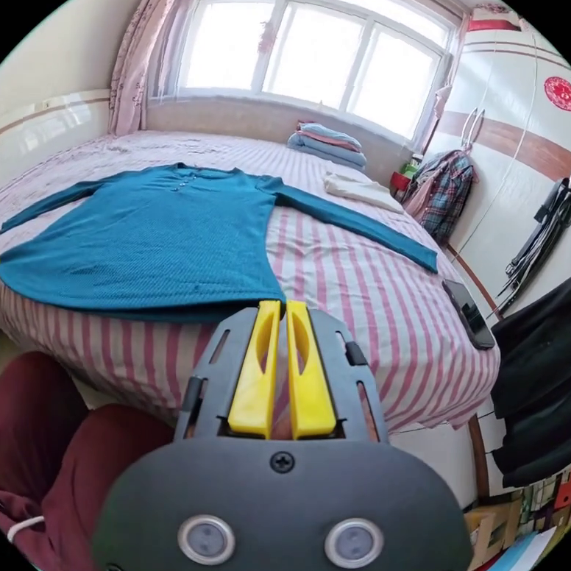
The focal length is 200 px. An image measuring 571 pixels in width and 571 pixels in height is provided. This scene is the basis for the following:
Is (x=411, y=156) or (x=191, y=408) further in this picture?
(x=411, y=156)

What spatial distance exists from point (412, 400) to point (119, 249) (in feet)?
1.584

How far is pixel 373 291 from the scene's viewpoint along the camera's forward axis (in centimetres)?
29.6

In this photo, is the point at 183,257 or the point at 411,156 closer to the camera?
the point at 183,257

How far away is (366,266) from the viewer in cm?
34.2

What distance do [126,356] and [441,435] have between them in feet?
3.866

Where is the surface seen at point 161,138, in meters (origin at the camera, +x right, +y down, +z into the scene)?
(-0.829, -1.010, 1.050)

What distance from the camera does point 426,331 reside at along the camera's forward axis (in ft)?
0.860

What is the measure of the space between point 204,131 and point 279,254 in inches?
73.01

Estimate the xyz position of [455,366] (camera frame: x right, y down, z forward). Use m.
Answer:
(0.272, 0.122, 0.246)

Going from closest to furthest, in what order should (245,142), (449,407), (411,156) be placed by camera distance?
1. (449,407)
2. (245,142)
3. (411,156)

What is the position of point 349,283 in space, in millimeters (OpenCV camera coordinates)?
(96, -4, 300)

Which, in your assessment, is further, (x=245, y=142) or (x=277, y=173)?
(x=245, y=142)

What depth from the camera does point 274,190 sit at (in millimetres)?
517

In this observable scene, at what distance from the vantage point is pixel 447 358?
0.246 m

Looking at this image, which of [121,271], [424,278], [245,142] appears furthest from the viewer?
[245,142]

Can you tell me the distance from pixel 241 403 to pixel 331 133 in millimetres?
1622

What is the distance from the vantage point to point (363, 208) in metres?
0.607

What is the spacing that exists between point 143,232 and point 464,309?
620mm

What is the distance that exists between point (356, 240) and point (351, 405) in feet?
1.290

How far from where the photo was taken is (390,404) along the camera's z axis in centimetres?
23.1

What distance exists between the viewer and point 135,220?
312 mm

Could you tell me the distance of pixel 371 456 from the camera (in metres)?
0.040
